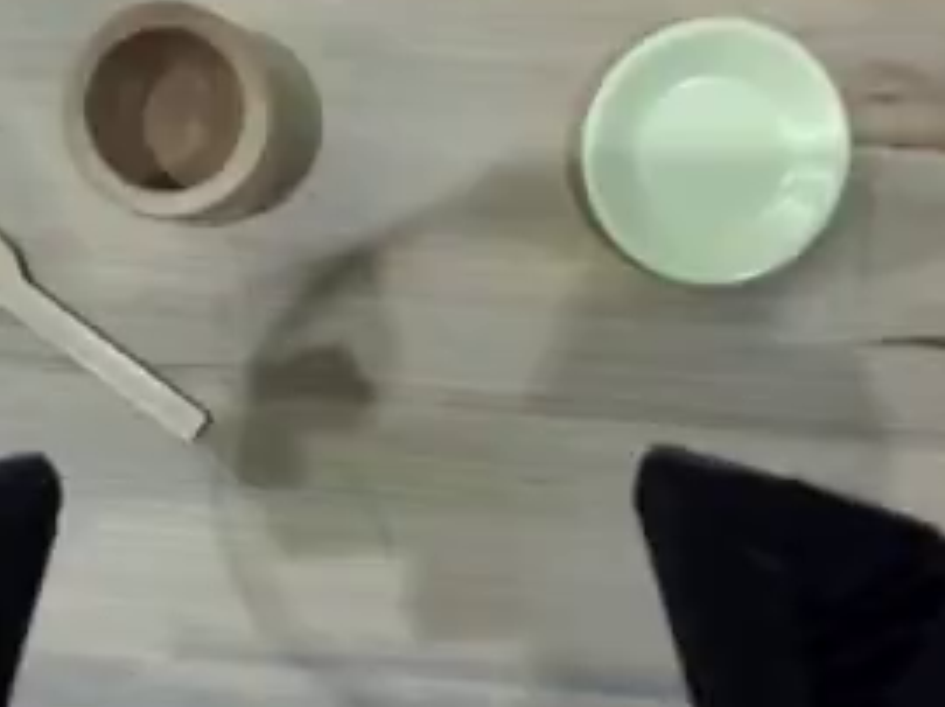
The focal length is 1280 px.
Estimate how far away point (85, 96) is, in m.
0.35
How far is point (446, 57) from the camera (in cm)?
40.1
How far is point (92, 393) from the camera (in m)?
0.42
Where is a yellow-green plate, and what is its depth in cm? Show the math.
Location: (715, 134)
Opposite edges: (579, 150), (848, 150)
Size in pixels = 848 − 579 = 269 px
Actual size ≈ 8.1 cm
Distance from the camera = focal length × actual size ÷ size in pixels = 1280 × 8.1 ÷ 269 = 38.5 cm
